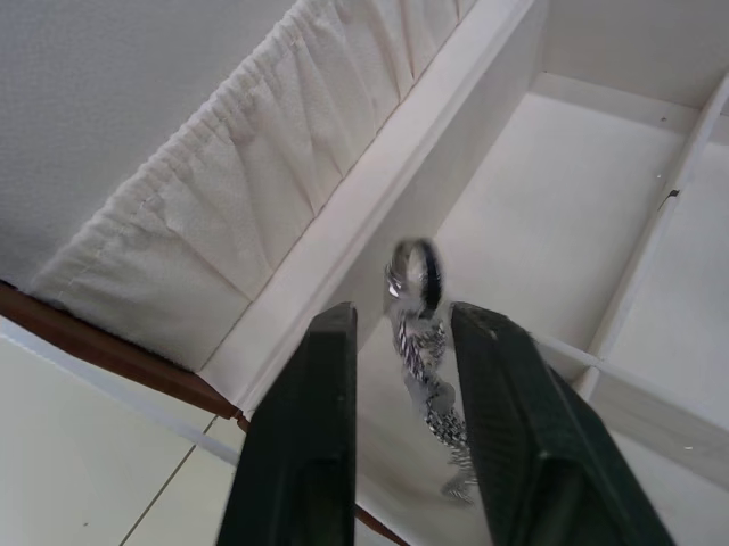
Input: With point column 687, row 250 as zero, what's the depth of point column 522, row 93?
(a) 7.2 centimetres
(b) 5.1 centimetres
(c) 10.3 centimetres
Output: b
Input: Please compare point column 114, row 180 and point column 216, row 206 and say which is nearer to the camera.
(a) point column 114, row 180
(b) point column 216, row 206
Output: a
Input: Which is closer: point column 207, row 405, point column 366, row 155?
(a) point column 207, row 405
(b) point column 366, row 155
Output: a
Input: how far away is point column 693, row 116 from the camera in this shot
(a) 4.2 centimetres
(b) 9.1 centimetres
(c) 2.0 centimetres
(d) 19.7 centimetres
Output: d
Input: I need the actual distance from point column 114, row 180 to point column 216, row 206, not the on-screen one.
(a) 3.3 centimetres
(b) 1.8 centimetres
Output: a
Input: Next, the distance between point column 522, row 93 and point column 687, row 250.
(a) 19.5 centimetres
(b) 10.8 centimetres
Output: b
